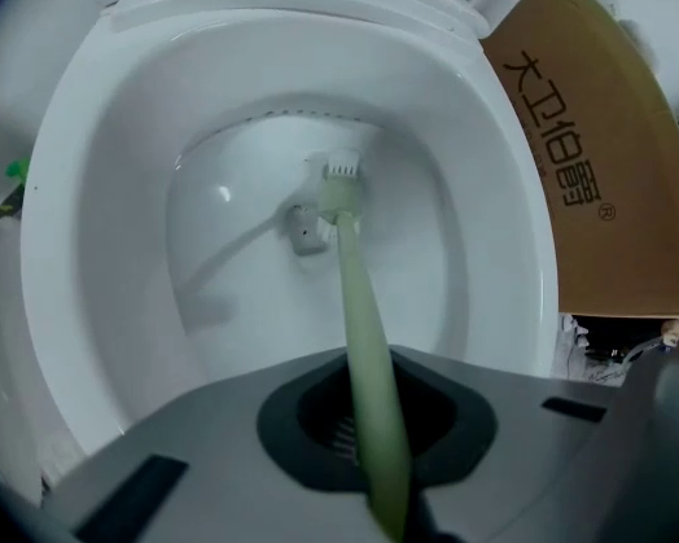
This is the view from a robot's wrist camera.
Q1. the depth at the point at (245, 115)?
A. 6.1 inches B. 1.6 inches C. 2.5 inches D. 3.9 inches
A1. A

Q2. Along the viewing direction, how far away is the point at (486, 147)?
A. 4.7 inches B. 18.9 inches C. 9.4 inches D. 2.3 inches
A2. A

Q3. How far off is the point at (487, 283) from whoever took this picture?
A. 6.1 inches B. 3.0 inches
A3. A

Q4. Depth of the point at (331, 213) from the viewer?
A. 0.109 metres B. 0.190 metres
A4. B

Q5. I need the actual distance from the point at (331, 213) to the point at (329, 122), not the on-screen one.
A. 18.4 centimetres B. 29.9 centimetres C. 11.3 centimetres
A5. C

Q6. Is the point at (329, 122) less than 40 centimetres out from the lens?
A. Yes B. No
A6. A

